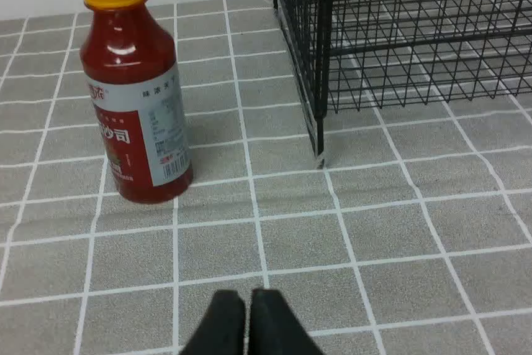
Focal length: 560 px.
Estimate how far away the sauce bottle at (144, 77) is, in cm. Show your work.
Actual size ≈ 4.6 cm
Opposite edges: (88, 85), (177, 73)
Apparent size = √((177 - 88)² + (85 - 73)²) = 90 px
Depth = focal length · actual size / apparent size = 560 · 4.6 / 90 = 28.6 cm
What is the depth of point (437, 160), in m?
0.357
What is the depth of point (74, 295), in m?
0.291
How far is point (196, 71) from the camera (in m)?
0.453
